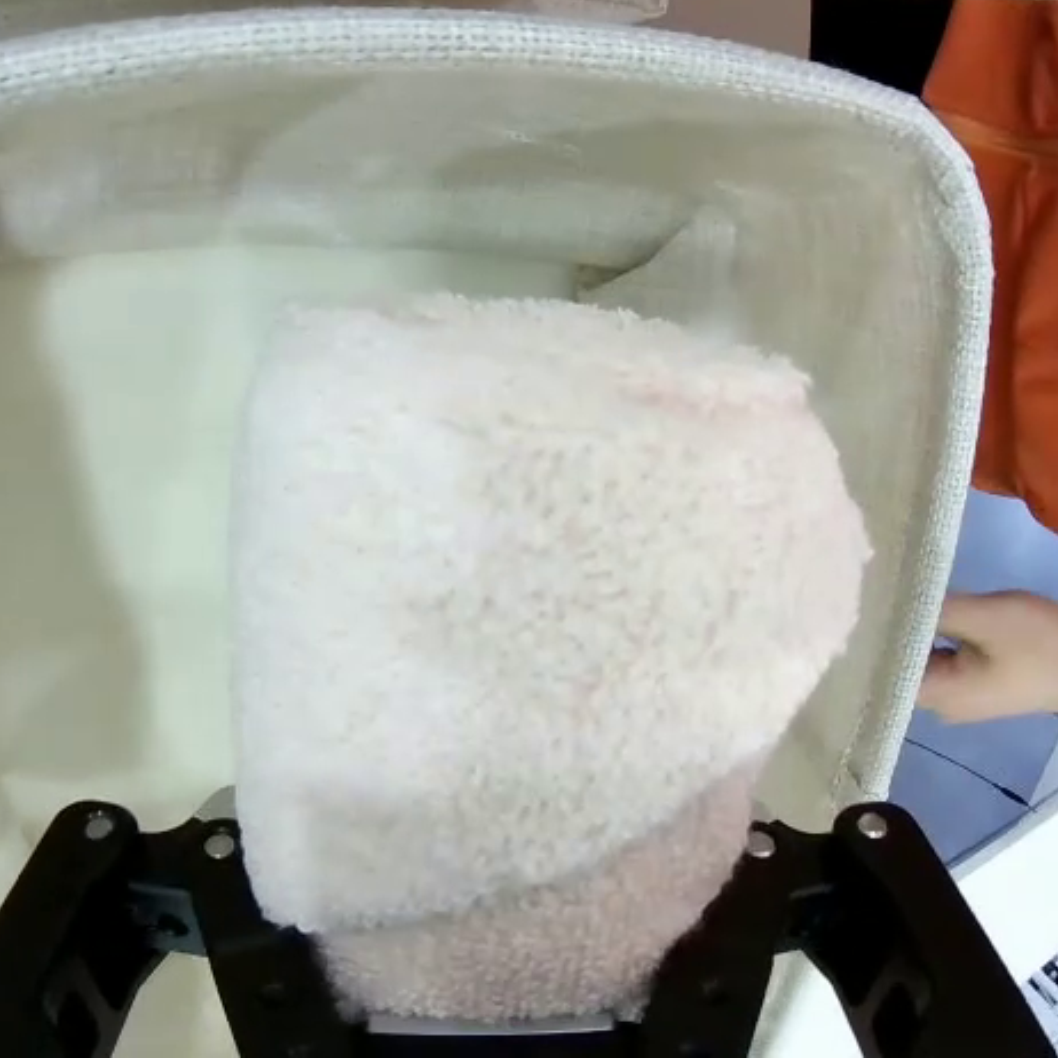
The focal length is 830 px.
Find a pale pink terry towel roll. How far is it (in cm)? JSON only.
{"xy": [553, 537], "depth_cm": 7.8}
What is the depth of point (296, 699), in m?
0.08
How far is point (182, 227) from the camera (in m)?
0.17
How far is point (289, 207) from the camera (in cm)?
16.2
